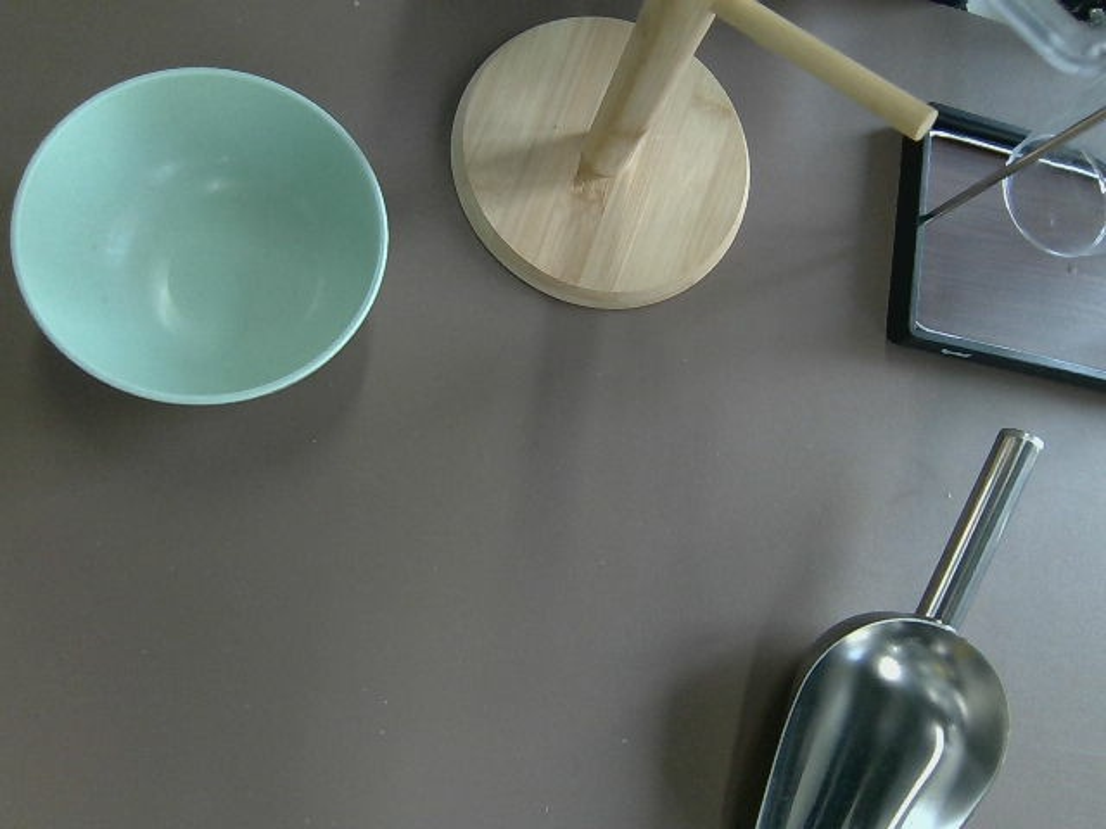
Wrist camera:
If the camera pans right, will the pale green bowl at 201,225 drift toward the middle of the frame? no
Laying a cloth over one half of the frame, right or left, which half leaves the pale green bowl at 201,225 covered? left
